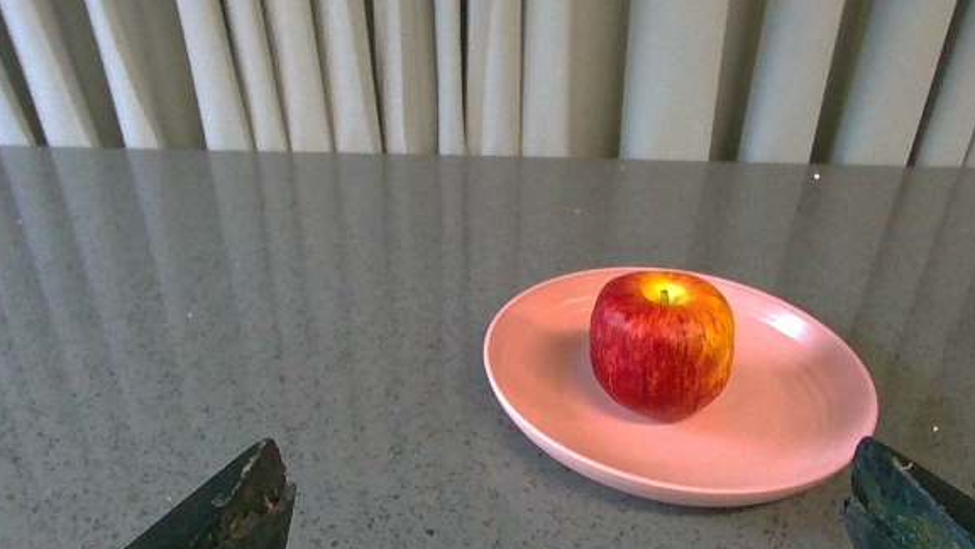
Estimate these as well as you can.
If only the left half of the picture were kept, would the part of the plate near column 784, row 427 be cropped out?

yes

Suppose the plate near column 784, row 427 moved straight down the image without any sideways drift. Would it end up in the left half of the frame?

no

